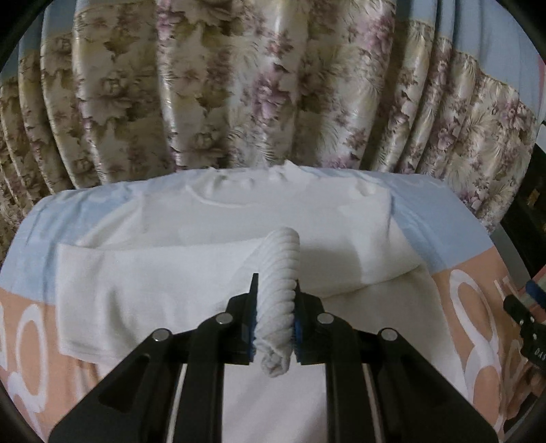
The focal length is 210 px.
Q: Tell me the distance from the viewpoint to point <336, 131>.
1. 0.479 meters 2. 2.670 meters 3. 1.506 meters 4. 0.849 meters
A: 1
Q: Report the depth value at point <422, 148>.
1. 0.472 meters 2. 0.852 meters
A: 1
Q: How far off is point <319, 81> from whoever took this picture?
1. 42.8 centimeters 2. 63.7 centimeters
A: 1
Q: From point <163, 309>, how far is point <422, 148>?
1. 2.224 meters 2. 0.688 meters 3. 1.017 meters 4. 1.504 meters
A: 2
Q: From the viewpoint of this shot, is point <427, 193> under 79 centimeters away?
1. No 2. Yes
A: 2
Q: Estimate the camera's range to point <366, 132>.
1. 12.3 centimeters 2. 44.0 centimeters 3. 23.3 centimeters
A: 2
